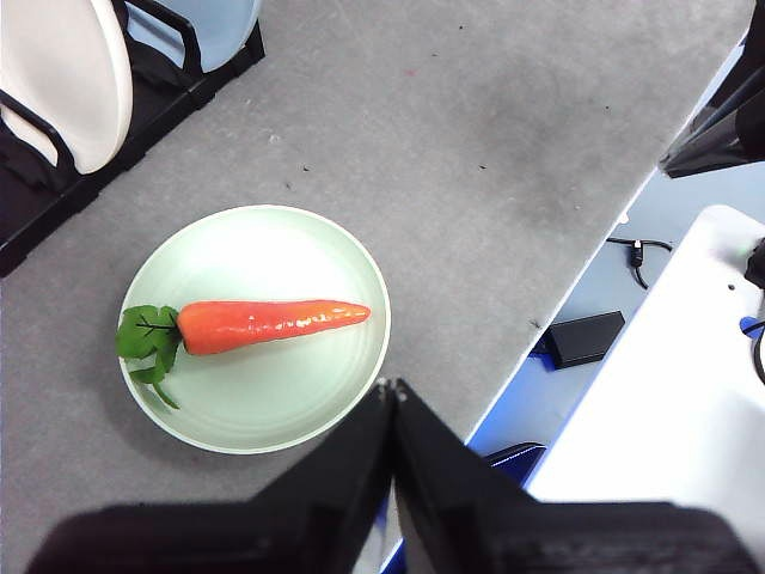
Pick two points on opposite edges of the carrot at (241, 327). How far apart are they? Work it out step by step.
True size ≈ 11.7 cm
Endpoints: (179, 328), (341, 326)
Apparent size = √((341 - 179)² + (328 - 326)²) = 162 px
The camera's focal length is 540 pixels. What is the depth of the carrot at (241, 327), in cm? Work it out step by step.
Distance = focal length · true size / apparent size = 540 · 11.7 / 162 = 39.0 cm
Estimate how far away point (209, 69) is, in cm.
50.7
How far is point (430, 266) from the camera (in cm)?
46.7
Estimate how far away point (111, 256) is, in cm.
45.3
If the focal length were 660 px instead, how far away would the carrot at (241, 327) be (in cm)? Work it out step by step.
Distance = focal length · true size / apparent size = 660 · 11.7 / 162 = 47.7 cm
